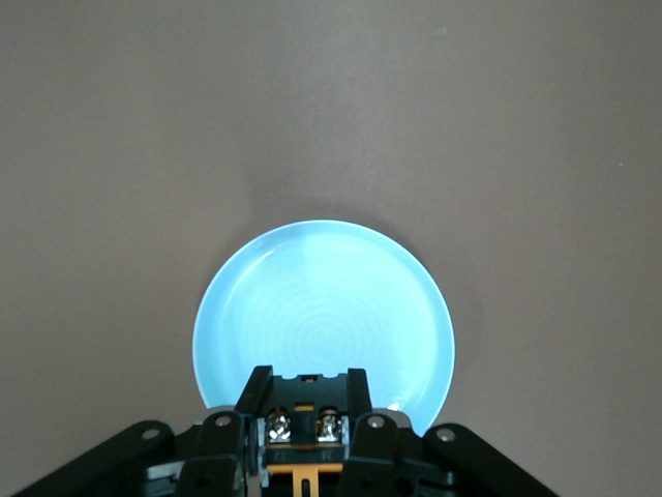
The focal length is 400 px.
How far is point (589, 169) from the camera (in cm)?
29.4
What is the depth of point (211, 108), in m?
0.30
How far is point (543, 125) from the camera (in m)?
0.29
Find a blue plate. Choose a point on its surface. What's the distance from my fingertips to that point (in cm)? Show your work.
Where the fingertips would meet: at (309, 404), depth ≈ 16.4 cm
Blue plate: at (323, 297), depth ≈ 29.7 cm
Forward = object depth - fingertip depth = 29.7 - 16.4 = 13.3 cm
Right of the fingertips ≈ 0.2 cm
Down from the fingertips ≈ -2.9 cm
Total distance = sqrt(forward^2 + right^2 + down^2) = sqrt(13.3^2 + 0.2^2 + (-2.9)^2) = 13.6 cm
